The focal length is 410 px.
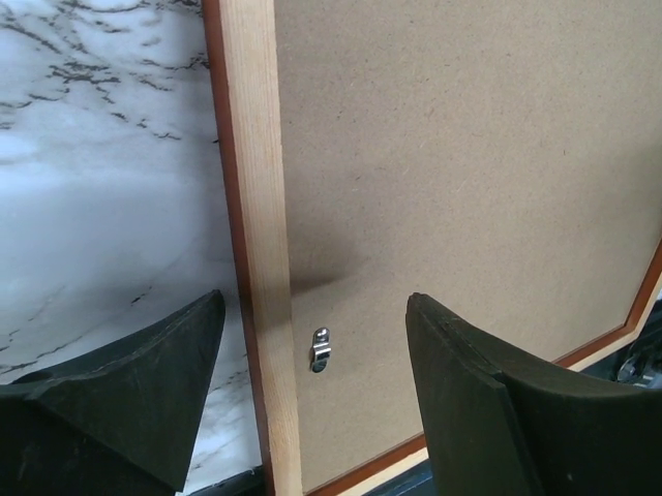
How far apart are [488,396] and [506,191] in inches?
6.12

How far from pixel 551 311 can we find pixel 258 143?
9.80 inches

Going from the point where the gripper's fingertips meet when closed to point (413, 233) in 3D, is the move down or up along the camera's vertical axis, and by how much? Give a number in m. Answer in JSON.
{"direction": "up", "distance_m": 0.028}

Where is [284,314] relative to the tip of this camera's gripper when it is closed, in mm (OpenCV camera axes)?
(-12, 5, 4)

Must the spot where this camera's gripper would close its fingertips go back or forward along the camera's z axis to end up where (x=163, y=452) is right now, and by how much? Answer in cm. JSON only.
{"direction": "back", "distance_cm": 5.7}

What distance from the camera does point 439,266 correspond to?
0.659ft

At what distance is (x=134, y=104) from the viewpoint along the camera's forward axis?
0.113 metres

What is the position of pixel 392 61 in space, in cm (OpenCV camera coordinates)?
(2.1, -6.7, 14.2)

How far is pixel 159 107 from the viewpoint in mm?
116

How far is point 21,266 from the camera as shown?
0.116 meters

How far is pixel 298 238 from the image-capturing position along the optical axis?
154mm

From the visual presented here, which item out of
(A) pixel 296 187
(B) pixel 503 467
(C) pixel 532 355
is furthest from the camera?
(A) pixel 296 187

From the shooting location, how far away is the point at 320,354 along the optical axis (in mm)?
186

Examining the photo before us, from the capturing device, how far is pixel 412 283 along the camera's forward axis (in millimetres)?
197

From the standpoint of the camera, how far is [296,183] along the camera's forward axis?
0.144 m

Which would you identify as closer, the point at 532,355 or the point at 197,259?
the point at 532,355

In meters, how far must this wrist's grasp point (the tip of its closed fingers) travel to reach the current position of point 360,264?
0.035

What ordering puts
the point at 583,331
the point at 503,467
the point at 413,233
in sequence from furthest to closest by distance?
1. the point at 583,331
2. the point at 413,233
3. the point at 503,467

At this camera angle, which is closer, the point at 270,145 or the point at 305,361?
the point at 270,145

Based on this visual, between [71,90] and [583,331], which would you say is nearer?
[71,90]

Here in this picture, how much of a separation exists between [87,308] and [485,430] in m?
0.123

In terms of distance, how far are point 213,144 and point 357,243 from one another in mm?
70

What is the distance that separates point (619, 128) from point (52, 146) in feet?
0.880

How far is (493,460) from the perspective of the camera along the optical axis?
6.8 cm

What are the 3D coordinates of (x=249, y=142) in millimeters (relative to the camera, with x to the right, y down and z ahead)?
(-25, -32, 118)

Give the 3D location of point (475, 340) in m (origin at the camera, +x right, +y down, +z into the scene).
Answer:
(0.034, 0.021, 0.097)

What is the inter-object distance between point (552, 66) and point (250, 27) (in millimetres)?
144
